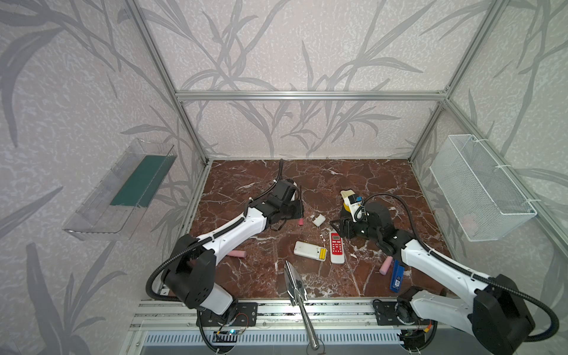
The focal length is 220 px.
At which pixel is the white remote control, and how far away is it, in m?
(319, 221), 1.002 m
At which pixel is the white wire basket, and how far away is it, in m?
(484, 198), 0.653 m
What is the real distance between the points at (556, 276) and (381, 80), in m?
0.845
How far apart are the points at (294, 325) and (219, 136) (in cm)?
94.4
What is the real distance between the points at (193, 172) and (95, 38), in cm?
68.6
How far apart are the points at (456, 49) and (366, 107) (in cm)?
38.6
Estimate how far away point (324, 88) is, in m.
0.978
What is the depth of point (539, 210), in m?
0.596
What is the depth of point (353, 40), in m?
0.829
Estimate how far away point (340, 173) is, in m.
1.187
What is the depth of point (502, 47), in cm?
73.4
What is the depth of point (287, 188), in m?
0.666
